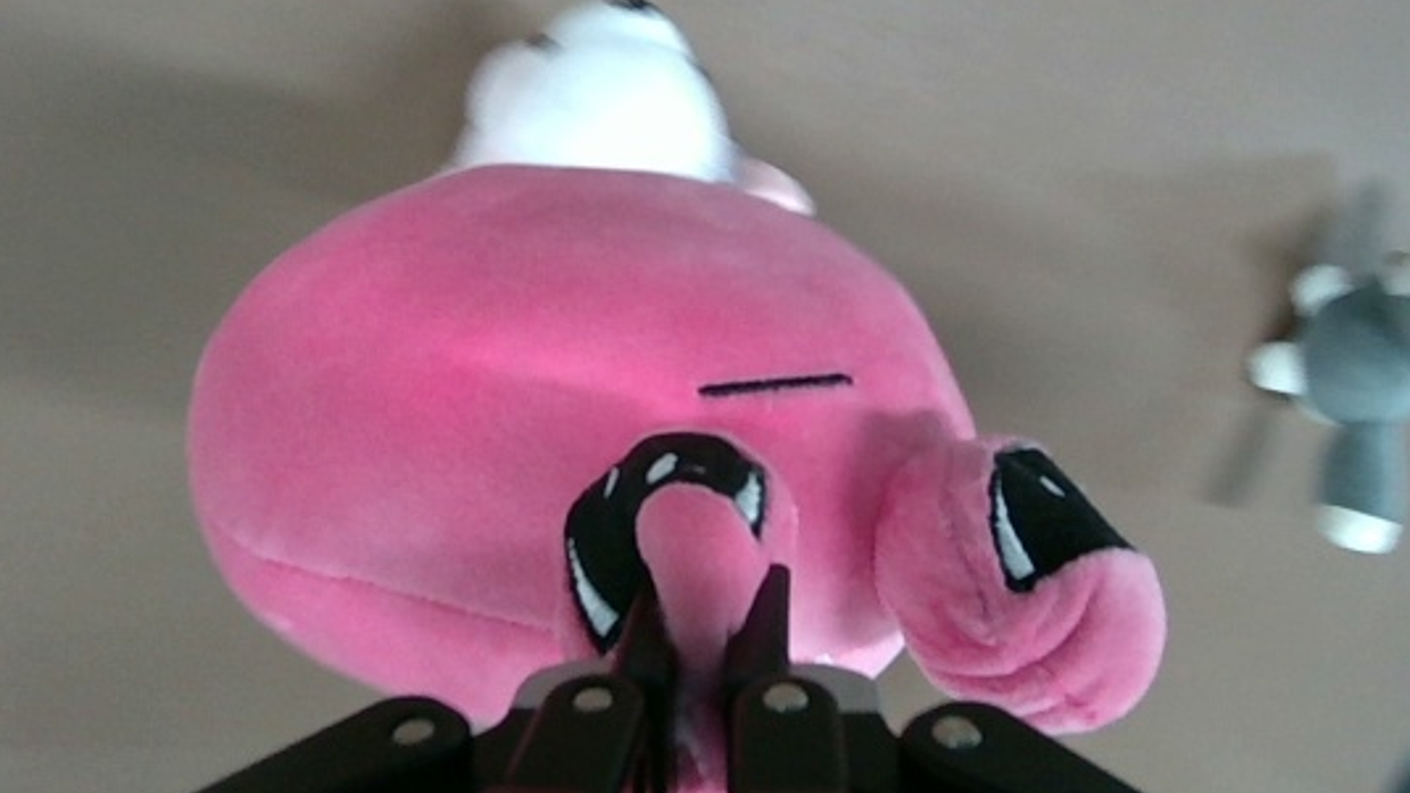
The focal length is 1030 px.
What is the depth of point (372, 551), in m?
0.179
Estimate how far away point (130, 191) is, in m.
0.464
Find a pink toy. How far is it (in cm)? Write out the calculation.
Pixel: (525, 393)
Edges: (235, 304), (1148, 681)
Size in pixels = sqrt((1148 - 235)^2 + (681 - 304)^2) = 988 px
Actual size: about 18.7 cm
Depth = focal length * actual size / size in pixels = 1030 * 18.7 / 988 = 19.5 cm
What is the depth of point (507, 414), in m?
0.182
